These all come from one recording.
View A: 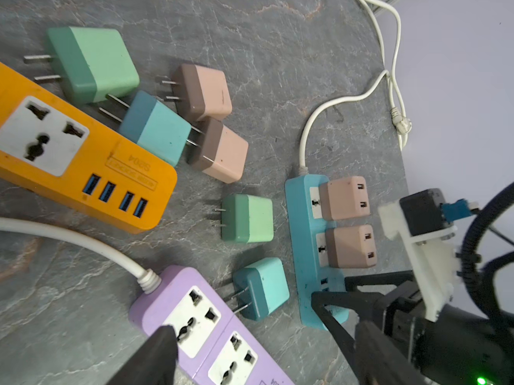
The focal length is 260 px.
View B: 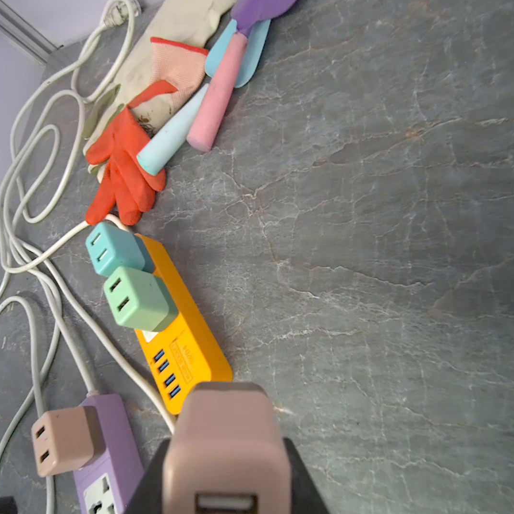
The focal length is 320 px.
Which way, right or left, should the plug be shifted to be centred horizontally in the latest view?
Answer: right
